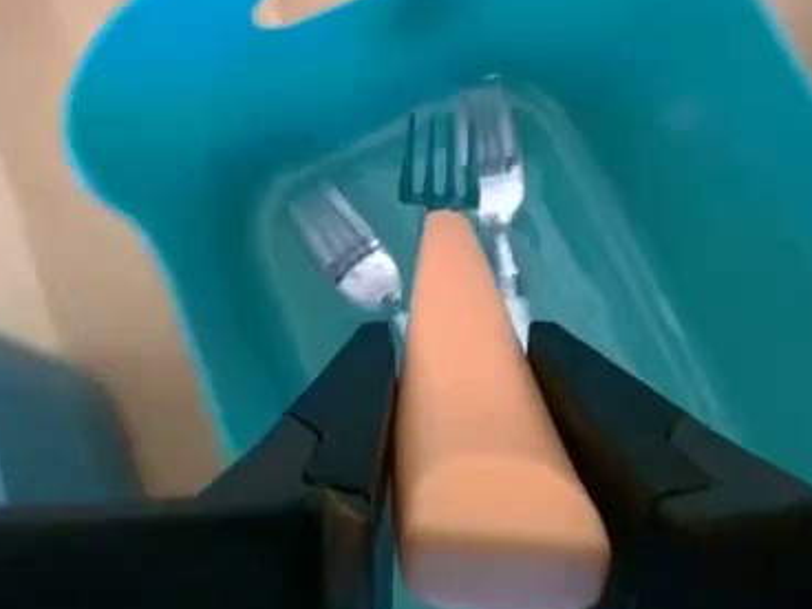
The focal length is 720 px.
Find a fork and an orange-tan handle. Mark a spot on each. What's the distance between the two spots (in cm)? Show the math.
Fork: pixel (356, 263), depth ≈ 29.8 cm
Orange-tan handle: pixel (504, 543), depth ≈ 6.4 cm
Offset across the image ≈ 2.9 cm
Depth offset = 29.8 - 6.4 = 23.4 cm
Straight-line distance = √(offset across the image² + depth offset²) = √(2.9² + 23.4²) = 23.6 cm
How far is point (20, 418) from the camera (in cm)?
20.1
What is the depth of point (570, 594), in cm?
6.7
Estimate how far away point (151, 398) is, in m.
0.294
